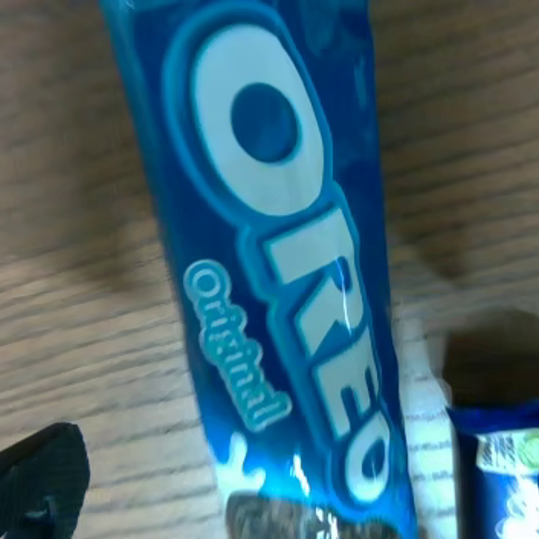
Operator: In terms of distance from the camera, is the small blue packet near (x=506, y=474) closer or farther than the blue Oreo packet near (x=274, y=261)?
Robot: farther
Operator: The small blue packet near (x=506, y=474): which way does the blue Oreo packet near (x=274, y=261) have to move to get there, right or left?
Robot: right
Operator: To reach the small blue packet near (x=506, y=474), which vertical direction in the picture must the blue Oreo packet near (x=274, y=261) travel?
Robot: down
